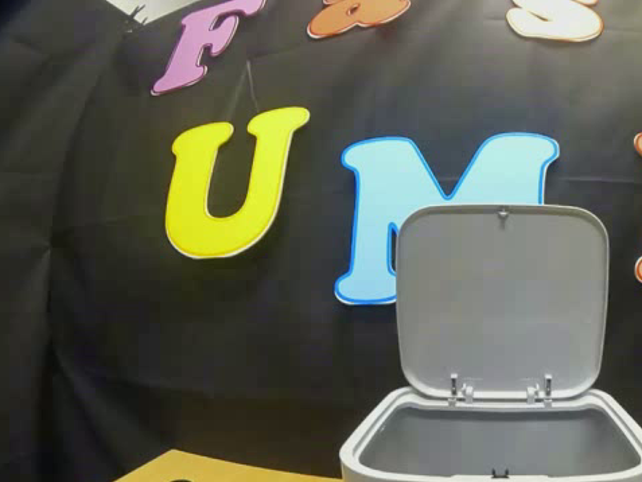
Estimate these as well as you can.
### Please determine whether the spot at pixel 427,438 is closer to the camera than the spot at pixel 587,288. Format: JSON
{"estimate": false}

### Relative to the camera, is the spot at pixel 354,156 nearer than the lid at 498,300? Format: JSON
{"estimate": false}

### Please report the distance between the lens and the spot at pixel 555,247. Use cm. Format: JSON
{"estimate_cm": 33}

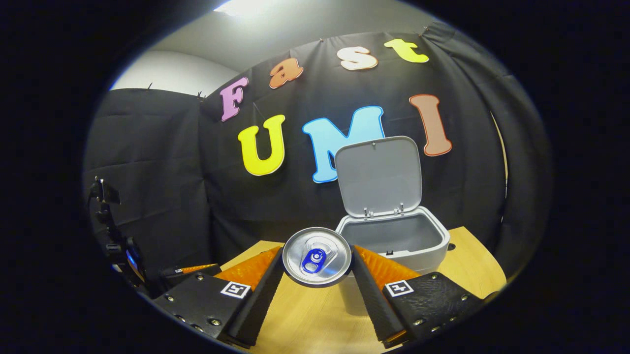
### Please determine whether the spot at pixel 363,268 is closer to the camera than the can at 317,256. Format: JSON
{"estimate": true}

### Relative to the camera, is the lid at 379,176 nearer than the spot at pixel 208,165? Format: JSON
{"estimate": true}

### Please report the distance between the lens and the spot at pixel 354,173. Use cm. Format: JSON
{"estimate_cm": 35}

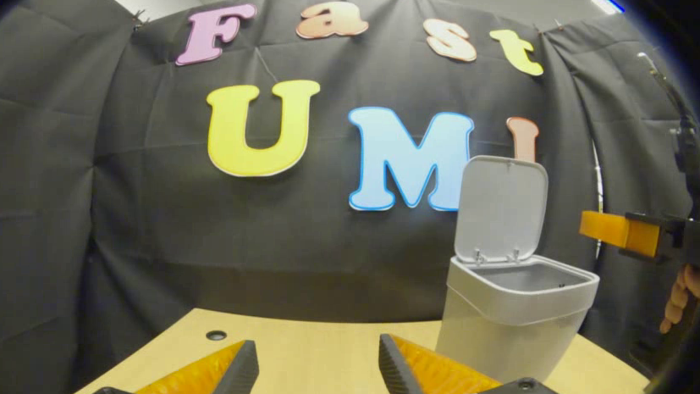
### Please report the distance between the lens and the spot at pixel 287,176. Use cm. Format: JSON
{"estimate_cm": 52}

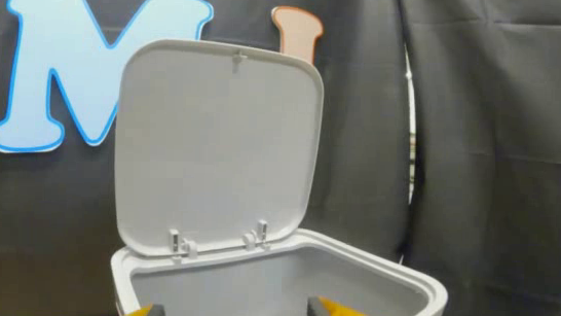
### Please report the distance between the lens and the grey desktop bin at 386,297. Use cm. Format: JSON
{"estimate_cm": 26}

